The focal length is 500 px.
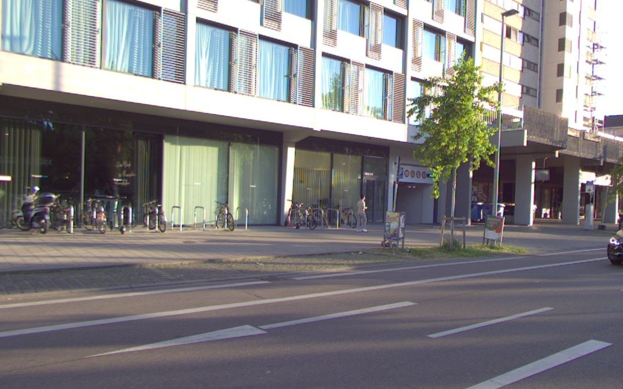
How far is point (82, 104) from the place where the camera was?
58.6ft

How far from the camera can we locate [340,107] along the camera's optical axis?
2297 centimetres

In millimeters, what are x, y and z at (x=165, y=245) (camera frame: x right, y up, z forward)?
(-4041, -1379, 14016)

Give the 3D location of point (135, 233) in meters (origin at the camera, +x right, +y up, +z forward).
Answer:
(-5.76, -1.23, 16.55)

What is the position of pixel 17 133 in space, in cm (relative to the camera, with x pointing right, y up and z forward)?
(-3148, 627, 5491)

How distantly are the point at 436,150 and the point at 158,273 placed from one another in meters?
9.77

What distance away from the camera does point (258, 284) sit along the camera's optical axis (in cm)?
961

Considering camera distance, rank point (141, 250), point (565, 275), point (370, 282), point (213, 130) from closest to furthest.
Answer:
point (370, 282)
point (565, 275)
point (141, 250)
point (213, 130)

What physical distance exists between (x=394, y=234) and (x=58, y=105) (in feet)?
39.7

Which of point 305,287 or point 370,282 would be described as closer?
point 305,287

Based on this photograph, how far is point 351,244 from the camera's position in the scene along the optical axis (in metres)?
16.4

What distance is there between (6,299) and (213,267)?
4356mm

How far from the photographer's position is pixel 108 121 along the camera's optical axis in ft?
60.4

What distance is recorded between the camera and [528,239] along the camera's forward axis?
71.2 feet

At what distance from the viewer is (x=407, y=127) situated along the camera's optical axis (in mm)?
24741

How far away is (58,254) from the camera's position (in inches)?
462

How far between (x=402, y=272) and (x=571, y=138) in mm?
26815

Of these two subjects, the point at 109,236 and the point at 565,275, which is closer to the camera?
the point at 565,275

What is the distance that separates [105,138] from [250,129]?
22.1 m

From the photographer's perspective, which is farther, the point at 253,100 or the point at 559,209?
the point at 559,209

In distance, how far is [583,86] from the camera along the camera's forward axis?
56726 millimetres

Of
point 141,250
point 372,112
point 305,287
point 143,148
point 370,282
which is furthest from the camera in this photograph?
point 143,148

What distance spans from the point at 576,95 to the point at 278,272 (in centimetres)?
5554
